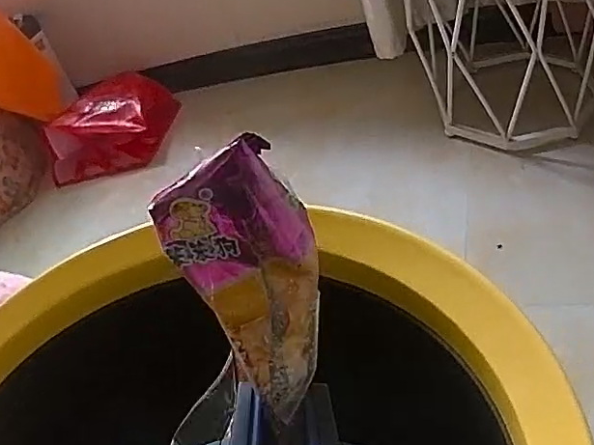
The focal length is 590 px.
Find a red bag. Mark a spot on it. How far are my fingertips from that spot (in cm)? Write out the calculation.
Where the fingertips would meet: pixel (285, 420), depth ≈ 12.9 cm
Red bag: pixel (120, 121), depth ≈ 141.7 cm
Forward = object depth − fingertip depth = 141.7 − 12.9 = 128.8 cm
Right of the fingertips ≈ -40.0 cm
Down from the fingertips ≈ -37.6 cm
Distance = √(forward² + right² + down²) = √(128.8² + (-40.0)² + (-37.6)²) = 140.0 cm
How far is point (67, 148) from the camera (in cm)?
146.3
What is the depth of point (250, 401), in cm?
11.4
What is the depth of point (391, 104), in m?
1.229
